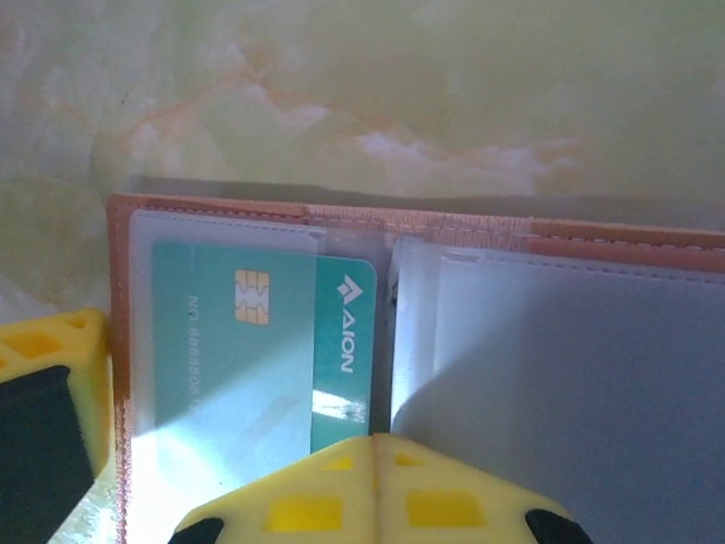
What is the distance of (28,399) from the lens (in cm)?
9.3

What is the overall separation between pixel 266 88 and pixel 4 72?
0.329 feet

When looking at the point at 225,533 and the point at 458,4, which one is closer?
the point at 225,533

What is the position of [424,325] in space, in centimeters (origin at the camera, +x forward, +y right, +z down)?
(9.0, 1.1, 1.0)

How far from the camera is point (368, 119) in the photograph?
9.6 cm

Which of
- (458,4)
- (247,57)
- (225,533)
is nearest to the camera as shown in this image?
(225,533)

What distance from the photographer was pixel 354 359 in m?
0.096

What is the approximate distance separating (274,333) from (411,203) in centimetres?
3.9

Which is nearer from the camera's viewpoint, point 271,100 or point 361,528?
point 361,528

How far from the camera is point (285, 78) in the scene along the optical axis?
10.3 cm

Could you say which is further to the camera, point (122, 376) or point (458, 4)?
point (122, 376)

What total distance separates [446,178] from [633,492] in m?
0.061

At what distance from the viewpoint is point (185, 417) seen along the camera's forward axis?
11.6cm

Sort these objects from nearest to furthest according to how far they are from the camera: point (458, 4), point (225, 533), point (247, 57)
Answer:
point (225, 533) < point (458, 4) < point (247, 57)

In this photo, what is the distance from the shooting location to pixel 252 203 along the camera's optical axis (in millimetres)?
108

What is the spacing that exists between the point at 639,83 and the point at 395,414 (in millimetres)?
70

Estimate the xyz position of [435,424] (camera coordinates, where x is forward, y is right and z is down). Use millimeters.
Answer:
(92, 14, 28)

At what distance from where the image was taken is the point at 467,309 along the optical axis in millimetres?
86

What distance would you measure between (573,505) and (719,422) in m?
0.027

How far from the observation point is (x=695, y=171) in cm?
7.3

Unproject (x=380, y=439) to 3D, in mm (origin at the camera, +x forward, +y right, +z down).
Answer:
(88, 3, 30)

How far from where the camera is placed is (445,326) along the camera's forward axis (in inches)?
3.48

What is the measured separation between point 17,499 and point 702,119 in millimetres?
141
